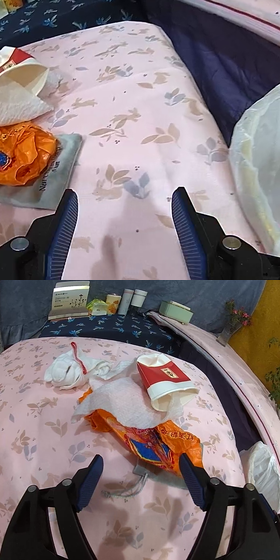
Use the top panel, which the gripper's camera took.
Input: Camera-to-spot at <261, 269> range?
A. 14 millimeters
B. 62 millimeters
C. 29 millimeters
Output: B
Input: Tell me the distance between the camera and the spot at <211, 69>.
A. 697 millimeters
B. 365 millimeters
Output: A
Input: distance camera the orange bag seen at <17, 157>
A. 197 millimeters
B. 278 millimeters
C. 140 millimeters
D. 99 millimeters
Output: A
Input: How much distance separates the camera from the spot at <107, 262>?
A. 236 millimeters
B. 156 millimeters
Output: B
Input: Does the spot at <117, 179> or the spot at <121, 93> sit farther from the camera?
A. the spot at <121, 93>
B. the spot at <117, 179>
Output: A
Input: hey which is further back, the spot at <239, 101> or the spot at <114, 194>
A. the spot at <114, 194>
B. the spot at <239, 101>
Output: B
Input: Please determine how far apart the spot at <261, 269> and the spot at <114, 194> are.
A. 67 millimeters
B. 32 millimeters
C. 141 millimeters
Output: C
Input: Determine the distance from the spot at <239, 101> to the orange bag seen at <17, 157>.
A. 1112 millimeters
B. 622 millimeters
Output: B
